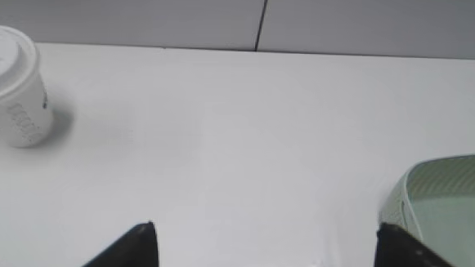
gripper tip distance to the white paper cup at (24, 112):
36.8 cm.
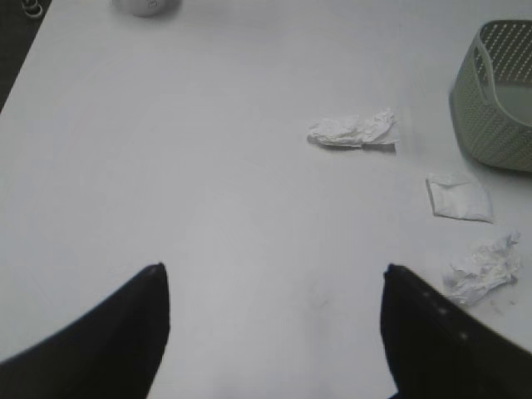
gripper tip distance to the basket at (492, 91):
37.6 cm.
